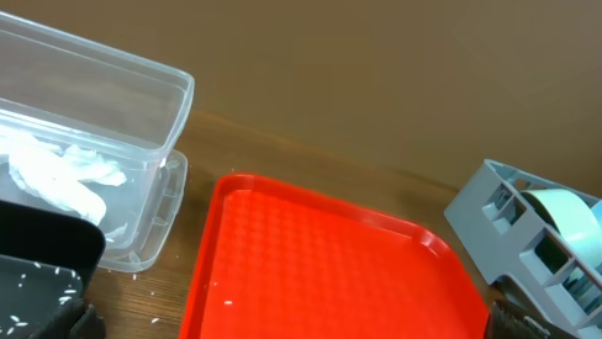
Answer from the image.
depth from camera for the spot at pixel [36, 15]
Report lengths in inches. 20.2 inches.
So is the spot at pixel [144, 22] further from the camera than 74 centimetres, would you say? No.
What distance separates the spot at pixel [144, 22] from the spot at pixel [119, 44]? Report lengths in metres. 0.049 metres.
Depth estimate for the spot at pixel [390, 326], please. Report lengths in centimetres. 35.8 centimetres.
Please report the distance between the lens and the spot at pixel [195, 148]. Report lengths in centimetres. 50.1 centimetres.
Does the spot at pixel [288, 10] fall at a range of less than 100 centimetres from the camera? Yes.
